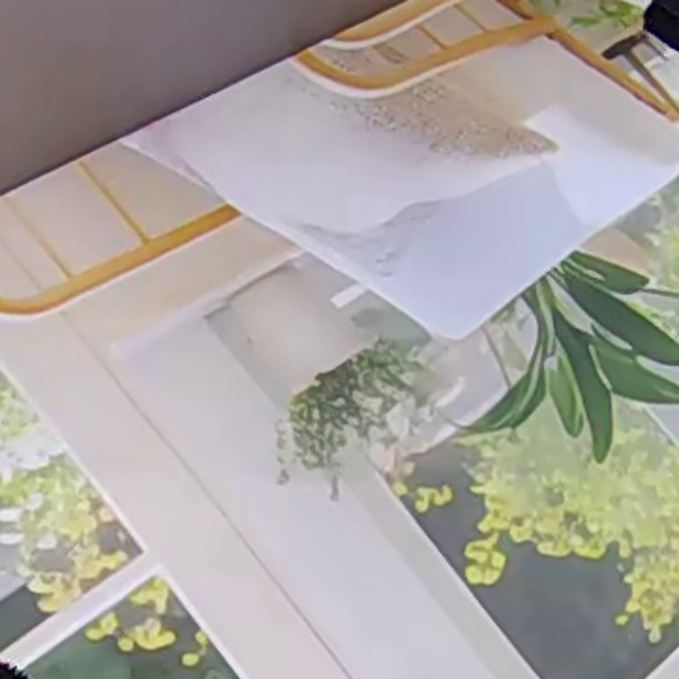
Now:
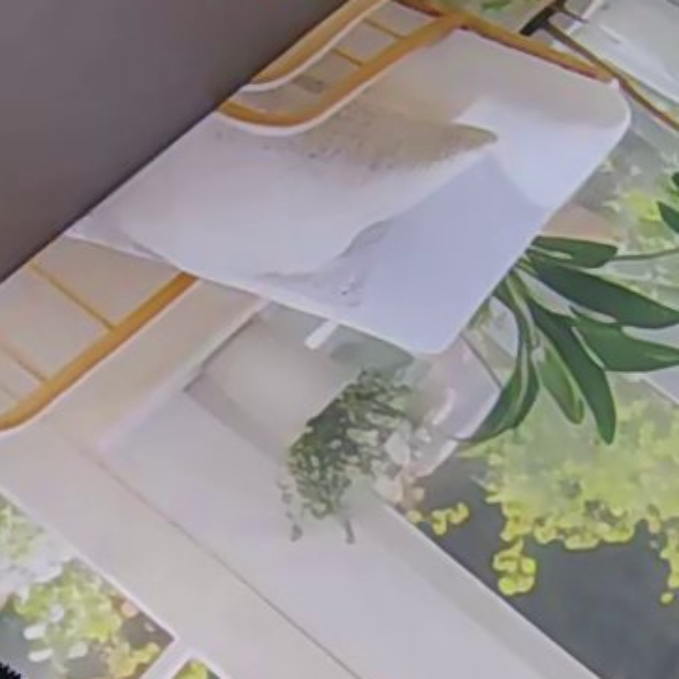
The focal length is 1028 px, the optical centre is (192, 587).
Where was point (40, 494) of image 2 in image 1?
[43, 384]
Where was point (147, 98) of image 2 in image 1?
[231, 22]
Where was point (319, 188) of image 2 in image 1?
[378, 155]
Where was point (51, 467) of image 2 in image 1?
[59, 362]
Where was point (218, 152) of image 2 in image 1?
[286, 98]
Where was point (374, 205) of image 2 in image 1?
[426, 184]
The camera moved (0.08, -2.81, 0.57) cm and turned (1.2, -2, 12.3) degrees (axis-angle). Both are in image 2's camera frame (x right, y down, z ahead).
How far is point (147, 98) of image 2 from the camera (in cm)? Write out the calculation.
In image 1: (231, 22)
Lens distortion: small
Corrected for the turn = (231, 22) rotated by (-1.2, 2, -12.3) degrees = (148, 50)
Parallax in y = 50 - 98 = -48 px
Pixels from centre = 50 - 587 = -537 px
Depth = (focal length · move down - pixels from centre · move ahead) / parallax = (1028 · (-2.81) - (-537) · 0.57) / (-48) = (-2888.68 - (-306.09)) / (-48) = -2582.59 / (-48) = 53.8 cm
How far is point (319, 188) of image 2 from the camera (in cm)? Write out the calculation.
In image 1: (378, 155)
Lens distortion: small
Corrected for the turn = (378, 155) rotated by (-1.2, 2, -12.3) degrees = (319, 144)
Parallax in y = 144 - 188 = -44 px
Pixels from centre = 144 - 587 = -443 px
Depth = (focal length · move down - pixels from centre · move ahead) / parallax = (1028 · (-2.81) - (-443) · 0.57) / (-44) = (-2888.68 - (-252.51)) / (-44) = -2636.17 / (-44) = 59.9 cm
